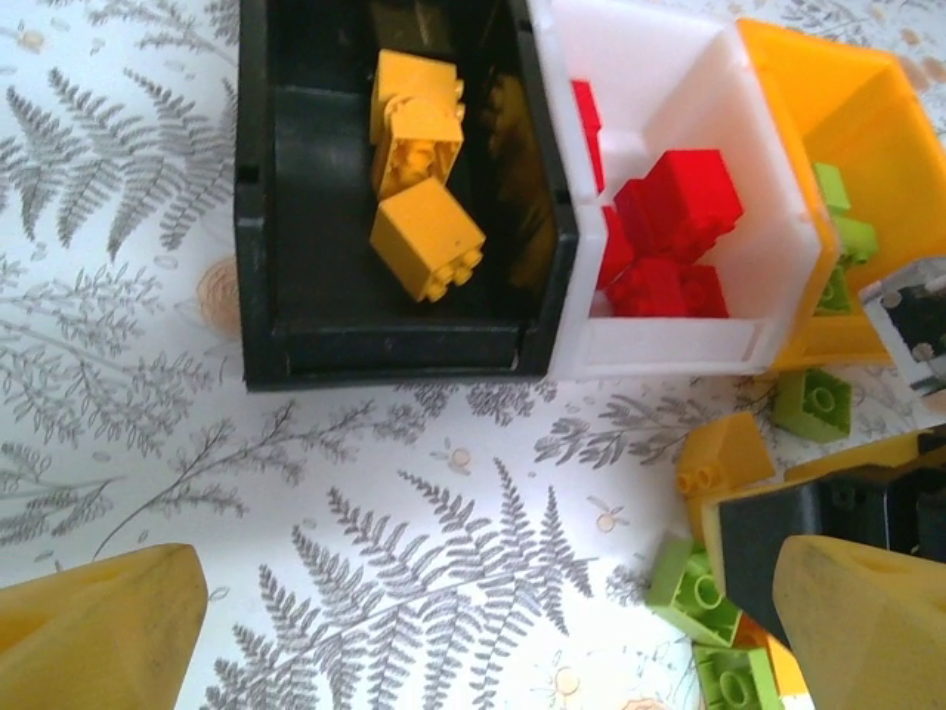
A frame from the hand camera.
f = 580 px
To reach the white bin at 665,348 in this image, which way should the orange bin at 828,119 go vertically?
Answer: down
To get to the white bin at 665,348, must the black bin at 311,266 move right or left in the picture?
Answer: right
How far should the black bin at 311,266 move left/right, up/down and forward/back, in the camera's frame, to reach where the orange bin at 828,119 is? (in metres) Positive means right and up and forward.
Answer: (0.298, 0.110, 0.101)
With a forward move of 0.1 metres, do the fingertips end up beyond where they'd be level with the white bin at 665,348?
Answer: no
